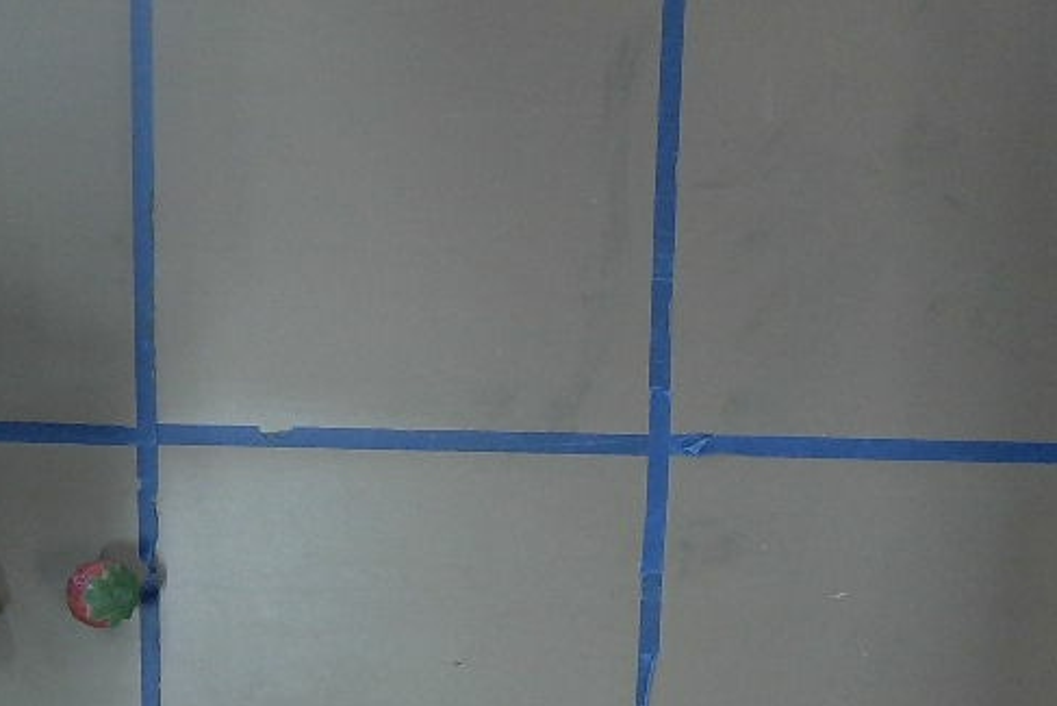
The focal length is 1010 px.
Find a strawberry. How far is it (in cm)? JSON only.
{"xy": [103, 589], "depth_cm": 46.0}
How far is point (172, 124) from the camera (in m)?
0.463
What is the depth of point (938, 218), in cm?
45.6
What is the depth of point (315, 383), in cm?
47.4
